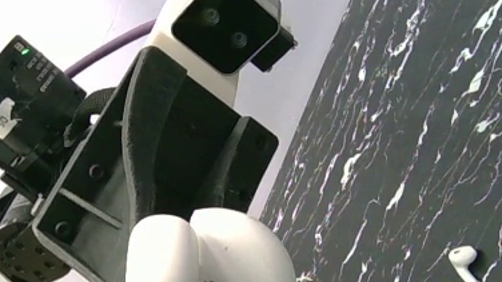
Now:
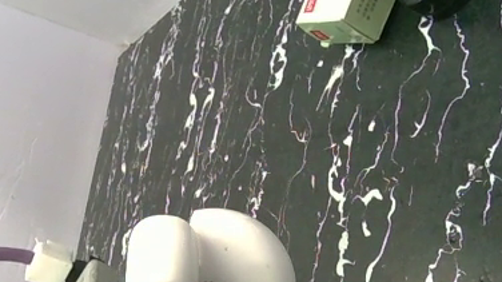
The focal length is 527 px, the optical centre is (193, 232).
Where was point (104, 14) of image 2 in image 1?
out of view
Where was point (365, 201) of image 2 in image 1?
out of view
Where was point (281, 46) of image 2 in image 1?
out of view
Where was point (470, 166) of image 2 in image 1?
out of view
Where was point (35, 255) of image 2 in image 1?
moved
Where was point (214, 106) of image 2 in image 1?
out of view
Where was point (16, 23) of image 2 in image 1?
out of view
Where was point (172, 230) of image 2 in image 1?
moved
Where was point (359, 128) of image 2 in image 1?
out of view
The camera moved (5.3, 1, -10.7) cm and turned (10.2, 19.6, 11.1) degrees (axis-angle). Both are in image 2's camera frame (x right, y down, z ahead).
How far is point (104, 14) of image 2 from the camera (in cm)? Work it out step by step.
Match in image 1: out of view, so can't triangulate
Depth ≈ 87.7 cm
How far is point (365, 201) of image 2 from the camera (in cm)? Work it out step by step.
Match in image 1: out of view, so can't triangulate
Depth ≈ 32.6 cm
